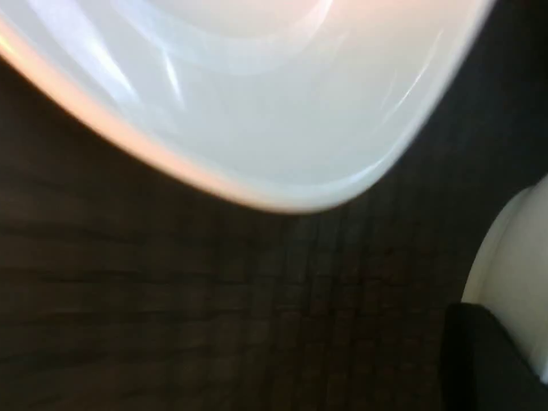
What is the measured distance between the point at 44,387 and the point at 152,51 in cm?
8.7

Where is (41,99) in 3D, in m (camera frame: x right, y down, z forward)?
(-0.053, -0.024, 0.121)

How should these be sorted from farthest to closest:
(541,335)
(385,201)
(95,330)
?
(385,201)
(95,330)
(541,335)

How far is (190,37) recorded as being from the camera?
135 mm

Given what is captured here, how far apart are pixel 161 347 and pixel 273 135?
0.221 feet

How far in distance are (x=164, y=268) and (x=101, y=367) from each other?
30 mm

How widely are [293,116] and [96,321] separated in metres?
0.08

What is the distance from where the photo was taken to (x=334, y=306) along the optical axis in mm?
171

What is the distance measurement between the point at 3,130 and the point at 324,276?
10.0 centimetres

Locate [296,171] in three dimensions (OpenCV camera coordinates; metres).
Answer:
(0.007, -0.010, 0.153)

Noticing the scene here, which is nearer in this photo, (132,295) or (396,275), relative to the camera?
(132,295)

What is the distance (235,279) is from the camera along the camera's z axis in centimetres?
15.2

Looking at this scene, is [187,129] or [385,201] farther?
[385,201]

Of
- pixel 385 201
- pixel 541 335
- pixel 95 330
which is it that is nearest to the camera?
pixel 541 335

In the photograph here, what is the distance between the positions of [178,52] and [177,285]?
62 millimetres

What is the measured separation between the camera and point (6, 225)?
118 millimetres

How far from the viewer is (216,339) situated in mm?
151

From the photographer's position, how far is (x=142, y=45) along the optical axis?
0.13m

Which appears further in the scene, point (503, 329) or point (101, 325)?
point (101, 325)

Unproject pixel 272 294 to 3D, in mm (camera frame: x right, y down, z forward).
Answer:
(0, 27, 159)

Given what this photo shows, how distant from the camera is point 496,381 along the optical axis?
8.6cm

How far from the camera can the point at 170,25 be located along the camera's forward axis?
0.13m

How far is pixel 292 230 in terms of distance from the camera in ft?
0.52
